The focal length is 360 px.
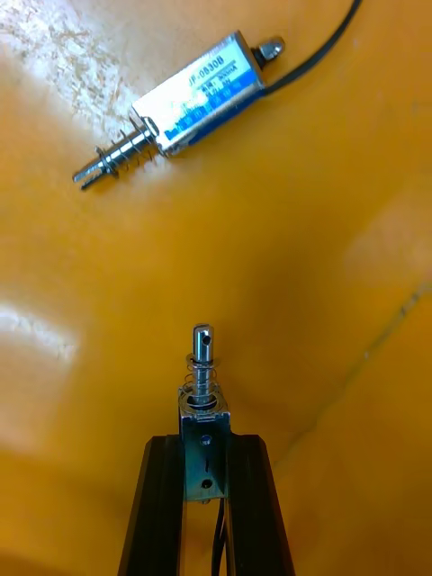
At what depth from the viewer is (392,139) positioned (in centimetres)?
10.2

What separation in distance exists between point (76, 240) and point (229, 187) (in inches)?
1.92

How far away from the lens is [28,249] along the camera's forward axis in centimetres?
10.8

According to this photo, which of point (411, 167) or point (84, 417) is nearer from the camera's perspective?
point (411, 167)

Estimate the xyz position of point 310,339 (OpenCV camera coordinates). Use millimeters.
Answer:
(35, 21, 121)

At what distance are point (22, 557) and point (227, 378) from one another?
12.2 cm

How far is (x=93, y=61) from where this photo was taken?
9.3 cm

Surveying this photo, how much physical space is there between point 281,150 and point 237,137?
0.013 meters

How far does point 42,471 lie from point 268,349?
9.9cm

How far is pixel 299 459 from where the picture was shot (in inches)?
5.19

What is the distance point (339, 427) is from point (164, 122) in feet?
0.369

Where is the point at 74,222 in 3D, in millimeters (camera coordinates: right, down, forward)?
(-40, -17, 106)

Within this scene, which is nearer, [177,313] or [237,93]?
[237,93]

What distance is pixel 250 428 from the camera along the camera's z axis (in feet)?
0.432

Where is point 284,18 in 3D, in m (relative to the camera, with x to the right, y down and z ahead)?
(0.020, -0.068, 0.091)

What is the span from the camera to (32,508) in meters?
0.141

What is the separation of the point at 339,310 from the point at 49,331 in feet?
0.316

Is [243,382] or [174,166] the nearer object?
[174,166]

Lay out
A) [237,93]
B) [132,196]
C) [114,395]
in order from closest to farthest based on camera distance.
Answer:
[237,93] < [132,196] < [114,395]

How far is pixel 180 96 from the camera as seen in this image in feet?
0.271

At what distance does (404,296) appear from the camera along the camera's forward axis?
0.117 m

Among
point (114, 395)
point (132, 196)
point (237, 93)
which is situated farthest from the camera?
point (114, 395)

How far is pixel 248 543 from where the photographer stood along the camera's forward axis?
0.221 ft
